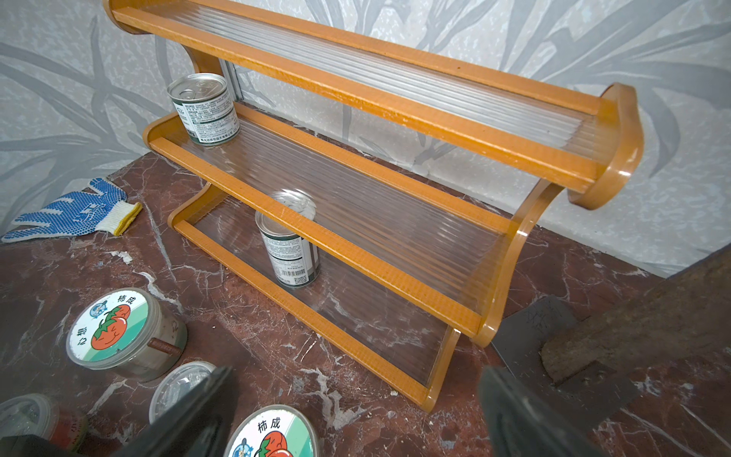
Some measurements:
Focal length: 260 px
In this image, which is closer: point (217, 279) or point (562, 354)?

Point (562, 354).

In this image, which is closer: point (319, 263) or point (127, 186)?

Point (319, 263).

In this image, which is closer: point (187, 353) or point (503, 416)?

Point (503, 416).

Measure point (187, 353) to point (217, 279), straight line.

108 millimetres.

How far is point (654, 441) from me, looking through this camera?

315 millimetres.

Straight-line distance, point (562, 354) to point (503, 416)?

336 millimetres.

